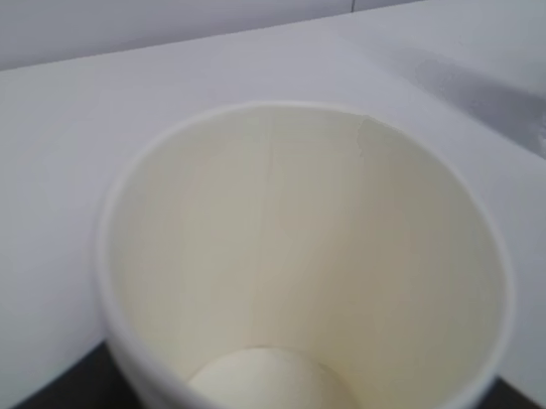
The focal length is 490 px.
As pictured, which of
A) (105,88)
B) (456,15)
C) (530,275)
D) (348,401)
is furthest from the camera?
(456,15)

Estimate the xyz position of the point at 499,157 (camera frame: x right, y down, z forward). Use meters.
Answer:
(0.118, -0.024, 0.259)

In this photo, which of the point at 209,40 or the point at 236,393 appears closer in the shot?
the point at 236,393

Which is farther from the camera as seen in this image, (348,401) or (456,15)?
(456,15)

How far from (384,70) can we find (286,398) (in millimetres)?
266

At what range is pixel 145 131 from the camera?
0.26m

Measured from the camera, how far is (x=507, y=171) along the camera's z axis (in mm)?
249

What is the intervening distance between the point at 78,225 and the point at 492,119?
9.29 inches

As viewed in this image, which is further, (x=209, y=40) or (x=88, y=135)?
(x=209, y=40)

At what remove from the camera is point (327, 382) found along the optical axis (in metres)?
0.15

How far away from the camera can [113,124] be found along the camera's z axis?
10.31 inches

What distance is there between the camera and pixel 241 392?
14.3 cm

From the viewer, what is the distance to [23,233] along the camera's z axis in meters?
0.19

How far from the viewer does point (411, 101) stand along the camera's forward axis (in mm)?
310

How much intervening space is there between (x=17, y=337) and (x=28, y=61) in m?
0.23

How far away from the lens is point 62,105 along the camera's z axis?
10.85 inches

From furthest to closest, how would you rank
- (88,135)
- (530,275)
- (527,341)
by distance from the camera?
(88,135)
(530,275)
(527,341)

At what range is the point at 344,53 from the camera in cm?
36.9

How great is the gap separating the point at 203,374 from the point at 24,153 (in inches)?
5.88

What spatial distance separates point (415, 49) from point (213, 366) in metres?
0.32

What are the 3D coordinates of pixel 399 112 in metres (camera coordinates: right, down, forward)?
(0.076, -0.055, 0.296)

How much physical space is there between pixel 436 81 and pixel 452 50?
6.9cm

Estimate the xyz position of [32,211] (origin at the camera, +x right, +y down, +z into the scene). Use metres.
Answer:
(-0.096, 0.003, 0.201)
